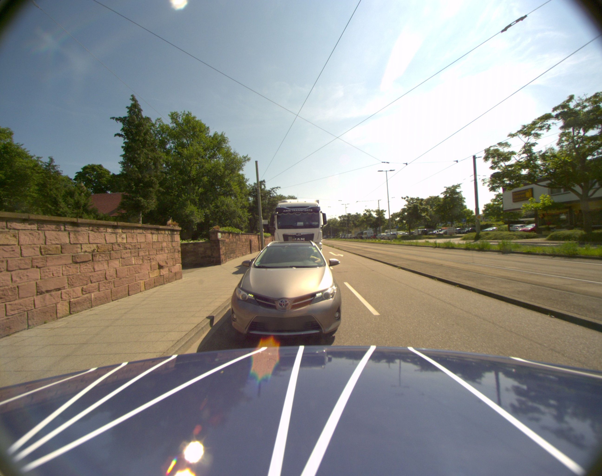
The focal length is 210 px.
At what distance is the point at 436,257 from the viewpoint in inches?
497

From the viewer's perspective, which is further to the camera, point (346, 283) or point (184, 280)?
point (184, 280)

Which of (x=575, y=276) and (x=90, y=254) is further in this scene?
(x=575, y=276)

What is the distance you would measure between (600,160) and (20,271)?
26.4m

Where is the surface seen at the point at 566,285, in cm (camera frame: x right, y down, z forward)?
(702, 121, 561)

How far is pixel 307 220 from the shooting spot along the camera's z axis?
1275 centimetres

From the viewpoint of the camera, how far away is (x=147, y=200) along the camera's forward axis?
1416 centimetres

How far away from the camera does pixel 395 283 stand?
7313mm

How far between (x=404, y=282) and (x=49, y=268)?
8.96 m

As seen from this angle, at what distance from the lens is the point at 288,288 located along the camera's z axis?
316cm

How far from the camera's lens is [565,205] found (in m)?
23.7

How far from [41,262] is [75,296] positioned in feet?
3.02

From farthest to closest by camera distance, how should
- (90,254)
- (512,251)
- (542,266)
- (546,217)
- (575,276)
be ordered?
(546,217) → (512,251) → (542,266) → (575,276) → (90,254)

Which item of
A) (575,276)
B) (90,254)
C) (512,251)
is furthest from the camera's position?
(512,251)

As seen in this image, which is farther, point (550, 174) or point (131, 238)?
point (550, 174)

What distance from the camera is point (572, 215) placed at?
23885mm

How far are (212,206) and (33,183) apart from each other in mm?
21116

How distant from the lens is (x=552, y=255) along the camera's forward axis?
9.46m

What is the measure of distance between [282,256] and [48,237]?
4379 mm

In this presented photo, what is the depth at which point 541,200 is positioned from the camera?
22.8 m

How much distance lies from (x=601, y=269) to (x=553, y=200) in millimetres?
25350

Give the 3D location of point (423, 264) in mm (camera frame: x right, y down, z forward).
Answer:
(6133, 1214, 10733)

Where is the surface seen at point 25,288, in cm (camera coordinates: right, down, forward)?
(-467, 80, 357)
